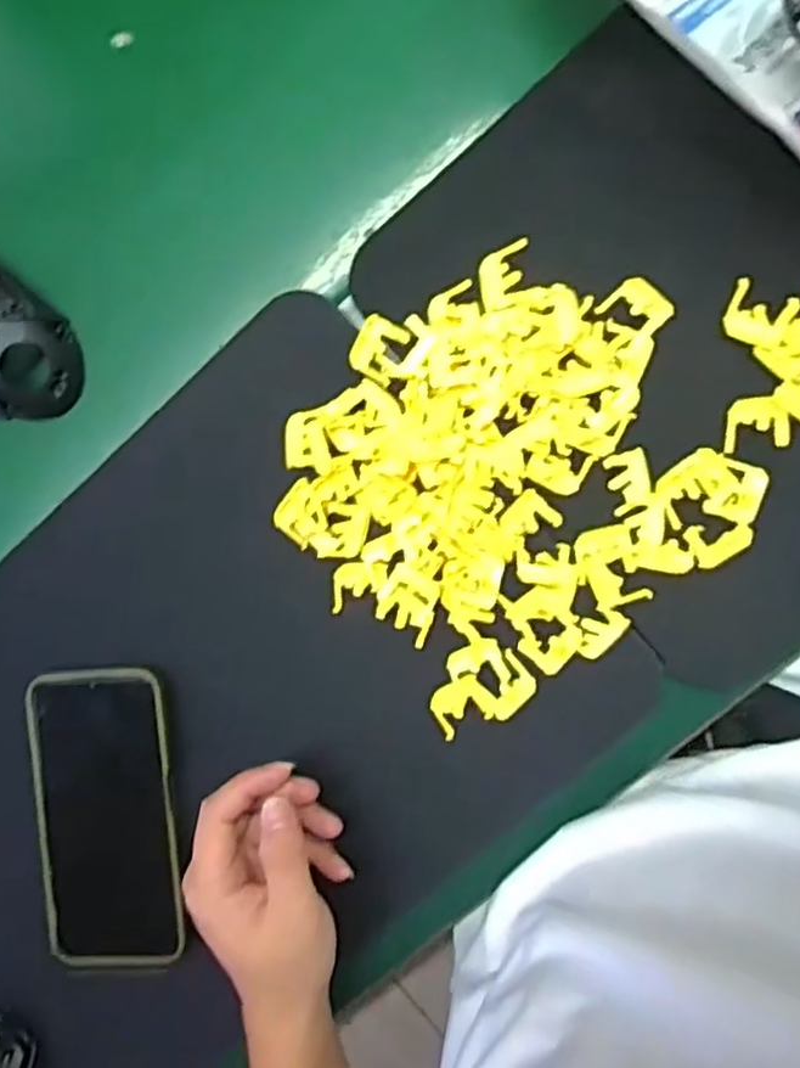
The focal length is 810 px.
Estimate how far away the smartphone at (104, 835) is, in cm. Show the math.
Edges: (91, 668), (119, 967)
Physical span parallel to the image plane ≈ 16.9 cm
Apparent span = √((119 - 91)² + (967 - 668)²) = 300 px
Distance from the camera = focal length × physical span / apparent span = 810 × 16.9 / 300 = 45.6 cm
